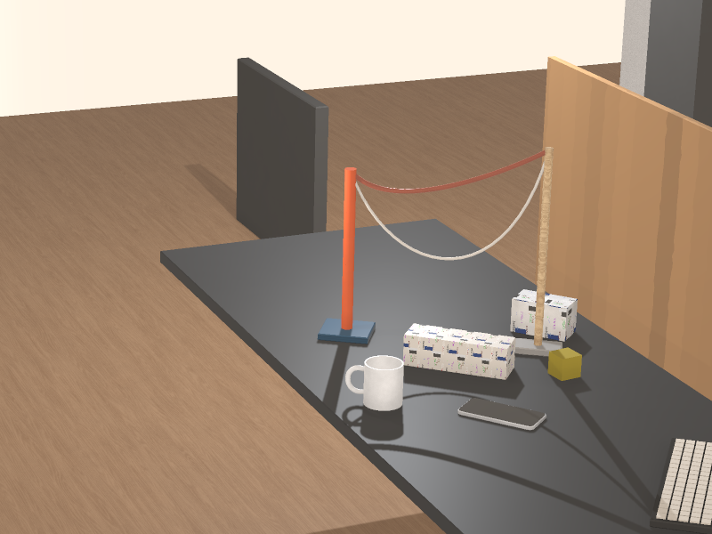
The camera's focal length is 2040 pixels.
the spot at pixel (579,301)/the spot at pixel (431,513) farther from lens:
the spot at pixel (579,301)
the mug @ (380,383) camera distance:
13 ft
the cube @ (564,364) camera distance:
13 ft
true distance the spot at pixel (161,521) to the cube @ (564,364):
4 ft
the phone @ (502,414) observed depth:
13 ft
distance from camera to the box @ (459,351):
13 ft
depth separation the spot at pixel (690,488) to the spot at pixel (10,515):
4 ft
